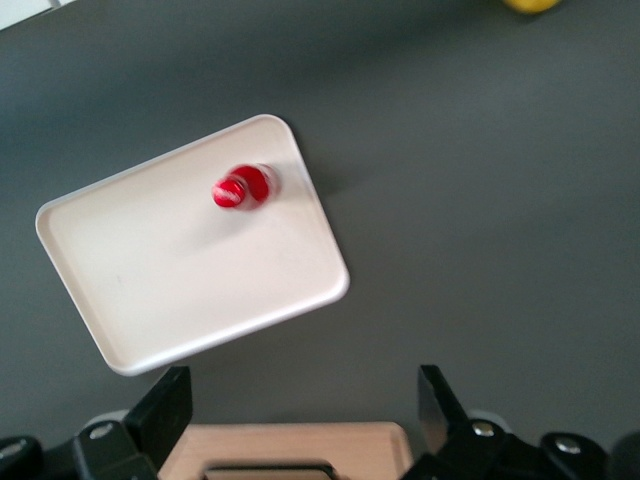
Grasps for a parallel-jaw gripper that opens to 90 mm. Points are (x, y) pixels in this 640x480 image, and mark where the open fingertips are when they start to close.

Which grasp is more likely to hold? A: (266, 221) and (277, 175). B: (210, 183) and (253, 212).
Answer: B

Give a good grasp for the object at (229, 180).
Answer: [[201, 183], [273, 196]]

